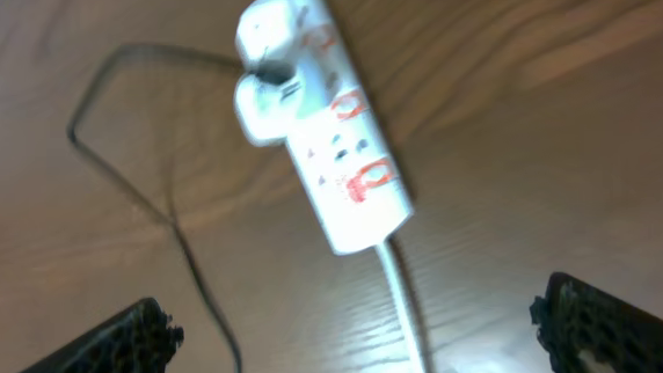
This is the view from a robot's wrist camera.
[request] I'm wondering how far point column 638, row 33 is from point column 559, row 74. Report lengths in centimetres. Roughly is fine. Answer in a sentence.
[reply] I'd say 5 cm.
[request] I want to know how far point column 606, row 150 is from the camera. Report lengths in centimetres. Roughly is fine. Answer in a sentence.
[reply] It's about 25 cm away.
[request] Between point column 638, row 33 and point column 166, row 123, which is further from where the shot was taken? Answer in a sentence.
[reply] Point column 166, row 123 lies farther out.
[request] Kindly provide the distance between point column 166, row 123 and point column 415, row 345. Report lengths in centimetres. Roughly is fine. Tell me briefly.
[reply] Around 30 cm.
[request] Checking: how far is point column 415, row 345 from my camera right now? Report lengths in centimetres. Roughly is fine. Tell me briefly.
[reply] 30 cm.
